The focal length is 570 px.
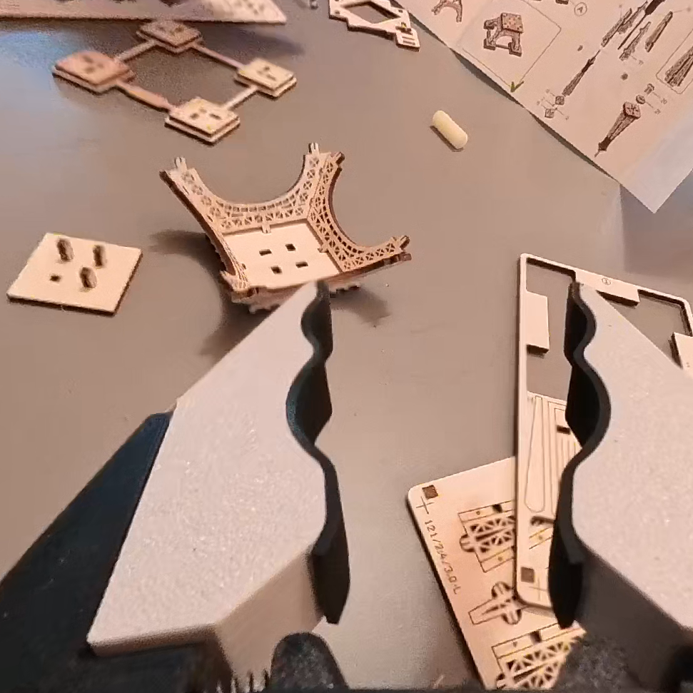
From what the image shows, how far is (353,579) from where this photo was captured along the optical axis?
16.8 centimetres

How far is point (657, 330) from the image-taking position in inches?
9.95

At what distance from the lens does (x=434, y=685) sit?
0.152 metres

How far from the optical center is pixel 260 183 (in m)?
0.275

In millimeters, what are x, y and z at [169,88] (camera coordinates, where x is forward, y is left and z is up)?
(311, 86, 131)

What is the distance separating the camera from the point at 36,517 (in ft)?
0.560

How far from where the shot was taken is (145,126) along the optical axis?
0.287 meters

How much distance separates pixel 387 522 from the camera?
18.0 centimetres

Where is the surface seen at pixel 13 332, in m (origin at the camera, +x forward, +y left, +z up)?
(0.206, 0.103, 0.005)

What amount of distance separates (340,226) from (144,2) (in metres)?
0.206

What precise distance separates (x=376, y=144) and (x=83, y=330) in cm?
17.9

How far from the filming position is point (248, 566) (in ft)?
0.234

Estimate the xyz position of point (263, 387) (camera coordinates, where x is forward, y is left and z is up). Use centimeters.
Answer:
(10.0, 1.3, -0.7)

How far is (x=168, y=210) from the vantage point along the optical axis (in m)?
0.254
